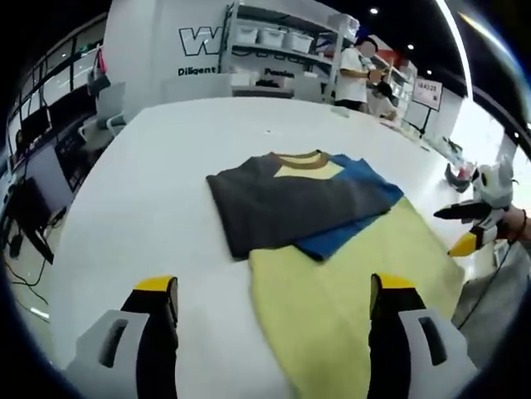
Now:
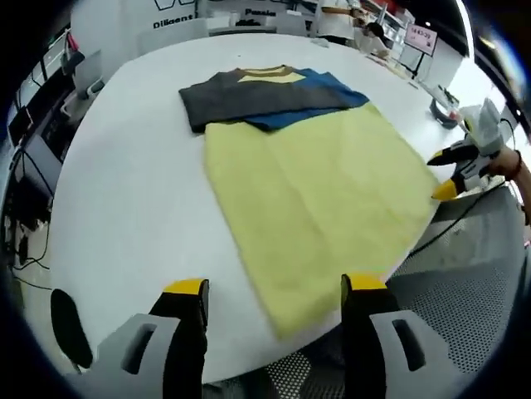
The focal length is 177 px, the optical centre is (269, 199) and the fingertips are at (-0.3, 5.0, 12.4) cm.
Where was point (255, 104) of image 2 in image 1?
[301, 220]
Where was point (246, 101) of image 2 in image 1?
[290, 215]
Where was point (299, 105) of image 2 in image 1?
[345, 218]
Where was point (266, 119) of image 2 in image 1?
[316, 241]
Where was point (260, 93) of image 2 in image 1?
[303, 200]
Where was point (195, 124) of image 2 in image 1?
[236, 249]
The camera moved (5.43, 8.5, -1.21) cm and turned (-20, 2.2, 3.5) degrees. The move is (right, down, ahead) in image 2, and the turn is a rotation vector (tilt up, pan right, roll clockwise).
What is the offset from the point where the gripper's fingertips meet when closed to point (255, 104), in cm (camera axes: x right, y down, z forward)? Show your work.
In image 1: (301, 220)
Lens distortion: too large to triangulate
Depth by eye ≈ 23.5 cm
Right of the camera ≈ -2.2 cm
Down from the camera ≈ -14.2 cm
Offset = (right, down, depth) - fingertips = (-2.2, -14.2, 23.5) - (-0.3, 5.0, 12.4) = (-1.9, -19.2, 11.1) cm
Between the fingers? no
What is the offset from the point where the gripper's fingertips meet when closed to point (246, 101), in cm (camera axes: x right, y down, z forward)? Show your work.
In image 1: (290, 215)
Lens distortion: too large to triangulate
Depth by eye ≈ 23.7 cm
Right of the camera ≈ -3.6 cm
Down from the camera ≈ -14.8 cm
Offset = (right, down, depth) - fingertips = (-3.6, -14.8, 23.7) - (-0.3, 5.0, 12.4) = (-3.3, -19.8, 11.3) cm
Between the fingers? no
